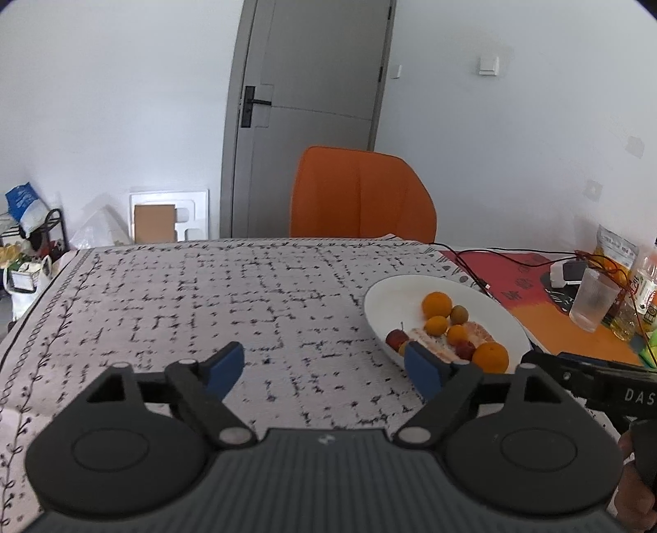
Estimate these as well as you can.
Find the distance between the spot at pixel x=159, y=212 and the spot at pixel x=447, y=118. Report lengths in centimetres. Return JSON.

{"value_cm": 151.1}

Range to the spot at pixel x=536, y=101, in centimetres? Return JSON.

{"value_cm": 71.3}

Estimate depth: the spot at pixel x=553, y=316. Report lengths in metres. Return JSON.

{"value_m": 0.447}

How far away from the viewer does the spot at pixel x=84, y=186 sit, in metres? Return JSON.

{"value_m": 1.267}

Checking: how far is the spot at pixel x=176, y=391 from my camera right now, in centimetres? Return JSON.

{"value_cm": 7.6}

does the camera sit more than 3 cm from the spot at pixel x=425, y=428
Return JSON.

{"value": true}

